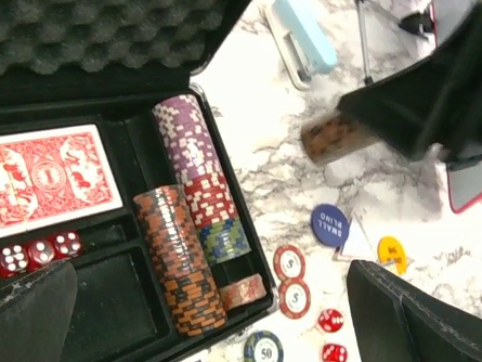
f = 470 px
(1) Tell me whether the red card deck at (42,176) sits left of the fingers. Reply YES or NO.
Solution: YES.
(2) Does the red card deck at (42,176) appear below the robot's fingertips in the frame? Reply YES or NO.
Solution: NO.
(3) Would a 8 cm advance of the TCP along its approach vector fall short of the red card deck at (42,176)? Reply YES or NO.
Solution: YES.
